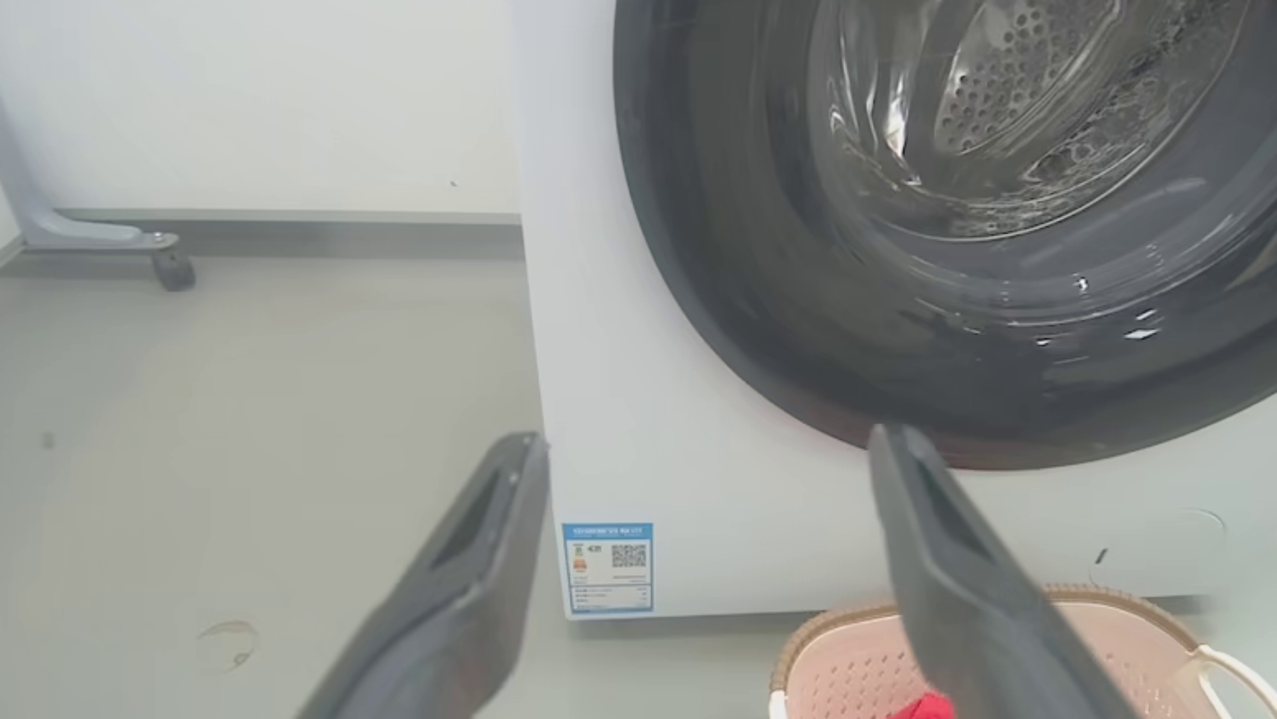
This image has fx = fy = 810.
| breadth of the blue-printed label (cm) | 6.7 |
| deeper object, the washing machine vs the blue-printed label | blue-printed label |
